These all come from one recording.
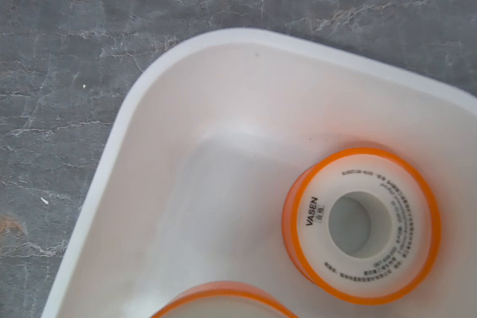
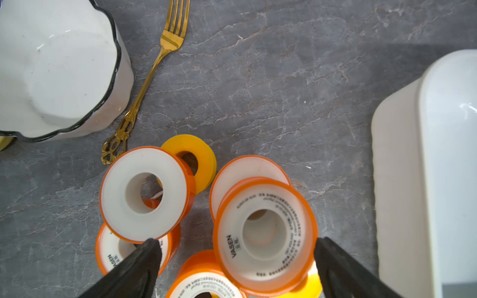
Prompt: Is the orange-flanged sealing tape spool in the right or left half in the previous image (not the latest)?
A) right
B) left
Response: A)

